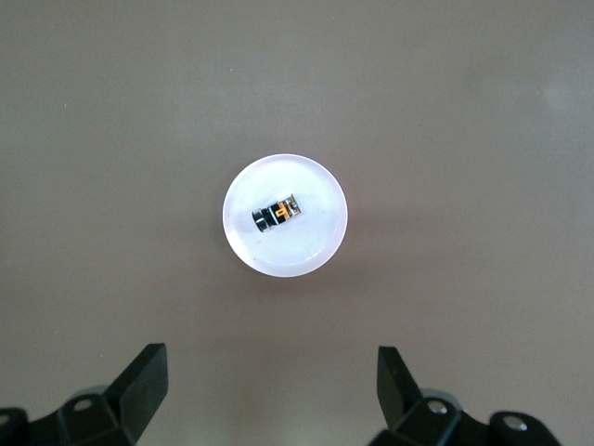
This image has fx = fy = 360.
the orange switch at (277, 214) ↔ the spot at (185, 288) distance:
19 cm
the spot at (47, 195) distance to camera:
53 cm
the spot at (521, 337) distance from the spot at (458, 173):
31 cm
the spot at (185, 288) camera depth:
56 cm
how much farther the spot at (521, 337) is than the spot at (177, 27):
11 cm
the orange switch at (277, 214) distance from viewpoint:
51 cm
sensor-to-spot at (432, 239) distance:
57 cm
